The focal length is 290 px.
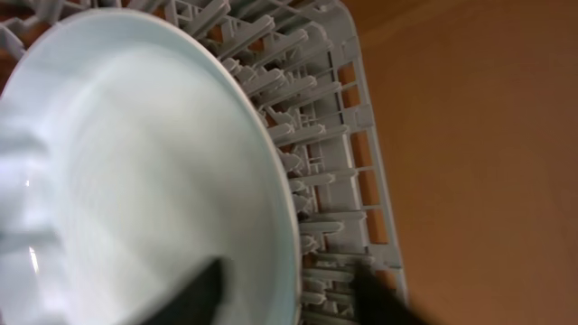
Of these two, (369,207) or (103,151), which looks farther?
(369,207)

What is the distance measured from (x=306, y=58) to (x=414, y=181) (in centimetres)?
27.5

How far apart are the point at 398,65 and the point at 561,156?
25.6 cm

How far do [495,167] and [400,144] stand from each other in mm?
139

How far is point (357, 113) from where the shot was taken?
1.288ft

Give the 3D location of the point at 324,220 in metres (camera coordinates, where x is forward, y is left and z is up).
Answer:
(0.385, -0.051, -0.077)

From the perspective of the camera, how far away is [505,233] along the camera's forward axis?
1.386 ft

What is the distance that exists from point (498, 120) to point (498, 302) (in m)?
0.27

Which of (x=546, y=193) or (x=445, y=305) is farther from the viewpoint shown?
(x=445, y=305)

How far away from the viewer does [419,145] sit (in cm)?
48.5

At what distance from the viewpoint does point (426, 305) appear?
498 millimetres

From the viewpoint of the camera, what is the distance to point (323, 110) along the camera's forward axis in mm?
405

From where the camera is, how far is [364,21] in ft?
1.68

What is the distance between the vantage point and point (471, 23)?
16.61 inches

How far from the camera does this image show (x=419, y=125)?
482 millimetres

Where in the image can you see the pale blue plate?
[135,181]

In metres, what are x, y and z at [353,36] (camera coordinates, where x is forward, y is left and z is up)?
(0.392, -0.091, 0.168)

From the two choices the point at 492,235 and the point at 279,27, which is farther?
the point at 492,235
